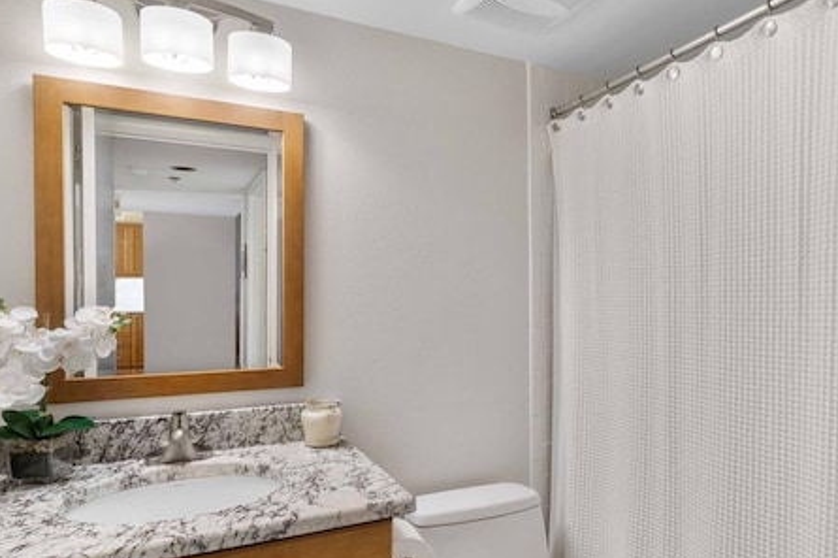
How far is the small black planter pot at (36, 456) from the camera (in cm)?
116.4
